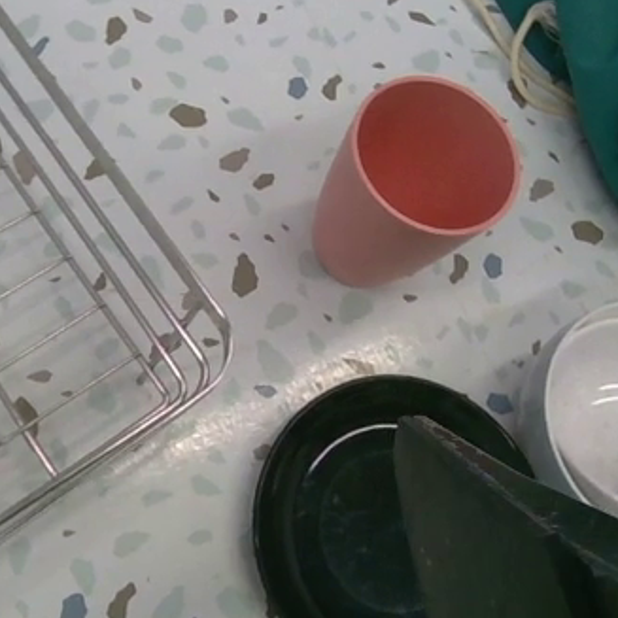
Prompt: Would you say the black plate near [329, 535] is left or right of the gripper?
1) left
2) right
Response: 2) right

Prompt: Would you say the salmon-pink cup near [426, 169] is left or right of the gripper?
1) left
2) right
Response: 2) right

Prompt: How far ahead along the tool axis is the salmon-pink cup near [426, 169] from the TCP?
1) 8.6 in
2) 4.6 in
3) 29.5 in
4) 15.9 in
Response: 1) 8.6 in

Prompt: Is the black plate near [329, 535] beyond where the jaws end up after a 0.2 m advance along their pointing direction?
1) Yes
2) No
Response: 2) No

